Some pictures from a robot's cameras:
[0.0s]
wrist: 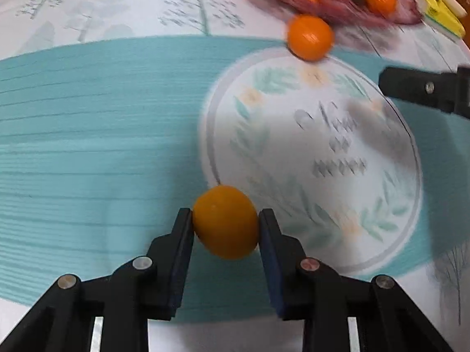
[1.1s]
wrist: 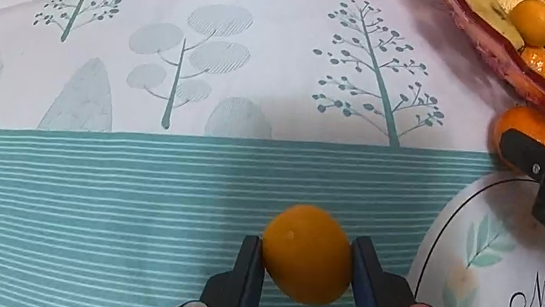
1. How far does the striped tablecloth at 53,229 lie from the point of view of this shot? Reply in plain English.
About 14.1 centimeters from the camera.
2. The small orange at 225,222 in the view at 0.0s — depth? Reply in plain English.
Estimated at 10.9 centimeters.
